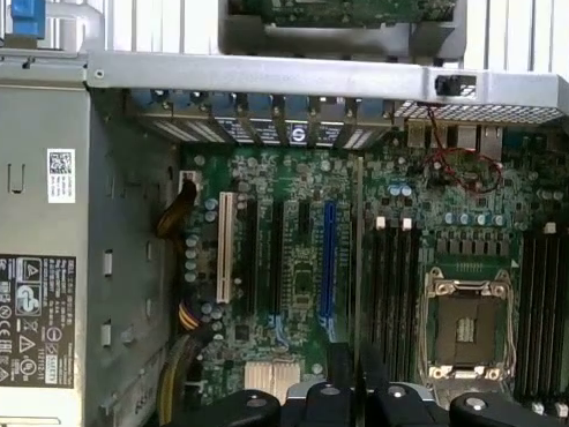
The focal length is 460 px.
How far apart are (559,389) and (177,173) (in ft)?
1.189

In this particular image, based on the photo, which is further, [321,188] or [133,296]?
[321,188]

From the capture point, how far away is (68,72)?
0.718 feet

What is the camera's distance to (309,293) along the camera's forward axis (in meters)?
0.367

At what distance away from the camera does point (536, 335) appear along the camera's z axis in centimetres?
35.9

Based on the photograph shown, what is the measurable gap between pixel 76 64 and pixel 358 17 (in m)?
0.215

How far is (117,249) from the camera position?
0.863 feet

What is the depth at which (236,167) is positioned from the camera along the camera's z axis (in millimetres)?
370

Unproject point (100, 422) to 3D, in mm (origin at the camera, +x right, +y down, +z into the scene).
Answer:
(-100, 114, 249)

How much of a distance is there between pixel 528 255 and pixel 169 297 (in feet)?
0.956

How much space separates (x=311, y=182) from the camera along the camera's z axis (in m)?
0.367

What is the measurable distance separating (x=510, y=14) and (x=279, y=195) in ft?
0.834

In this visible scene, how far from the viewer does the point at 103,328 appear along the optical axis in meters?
0.247

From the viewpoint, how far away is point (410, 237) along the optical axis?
359 mm

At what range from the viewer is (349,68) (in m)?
0.214

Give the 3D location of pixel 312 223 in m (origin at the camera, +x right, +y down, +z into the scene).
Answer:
(0.023, 0.008, 0.366)

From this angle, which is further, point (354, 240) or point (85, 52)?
point (354, 240)

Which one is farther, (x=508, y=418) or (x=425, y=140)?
(x=425, y=140)

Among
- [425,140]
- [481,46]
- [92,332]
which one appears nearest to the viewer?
[92,332]

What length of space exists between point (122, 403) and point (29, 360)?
0.073 m

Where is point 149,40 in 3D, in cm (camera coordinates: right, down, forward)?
(-11.2, -14.3, 38.9)

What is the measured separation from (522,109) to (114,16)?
32.7cm

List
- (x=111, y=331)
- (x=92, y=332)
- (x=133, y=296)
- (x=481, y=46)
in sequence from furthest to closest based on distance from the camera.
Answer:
(x=481, y=46) → (x=133, y=296) → (x=111, y=331) → (x=92, y=332)
